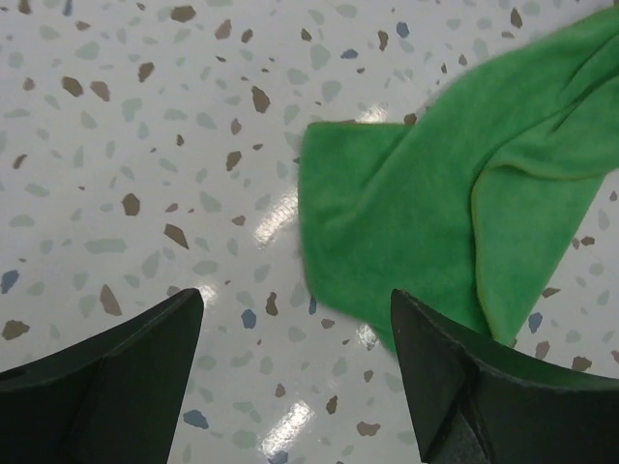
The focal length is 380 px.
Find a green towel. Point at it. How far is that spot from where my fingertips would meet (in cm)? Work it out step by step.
Where the fingertips would meet: at (294, 297), depth ≈ 14.8 cm
Green towel: at (456, 208), depth ≈ 33.4 cm
Ahead = object depth − fingertip depth = 33.4 − 14.8 = 18.6 cm
Right of the fingertips ≈ 13.4 cm
Down from the fingertips ≈ -4.8 cm
Total distance = √(ahead² + right² + down²) = √(18.6² + 13.4² + (-4.8)²) = 23.4 cm
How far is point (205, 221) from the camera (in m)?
0.314
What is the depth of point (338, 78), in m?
0.336
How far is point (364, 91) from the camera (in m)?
0.337
